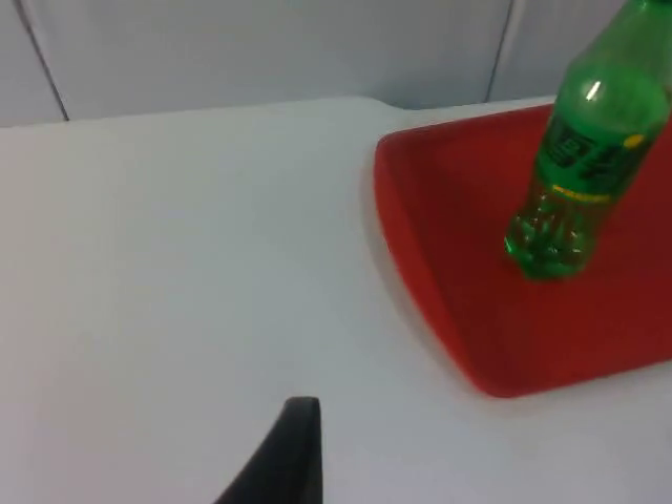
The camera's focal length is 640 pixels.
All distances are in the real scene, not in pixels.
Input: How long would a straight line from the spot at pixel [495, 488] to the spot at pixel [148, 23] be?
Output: about 43.0 cm
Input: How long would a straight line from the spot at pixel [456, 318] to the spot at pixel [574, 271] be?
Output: about 10.5 cm
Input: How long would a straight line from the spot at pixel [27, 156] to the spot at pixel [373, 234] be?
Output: about 30.5 cm
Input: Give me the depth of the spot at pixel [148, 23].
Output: about 51.8 cm
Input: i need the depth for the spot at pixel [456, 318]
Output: about 45.1 cm
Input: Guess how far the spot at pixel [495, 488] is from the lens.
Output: about 39.8 cm
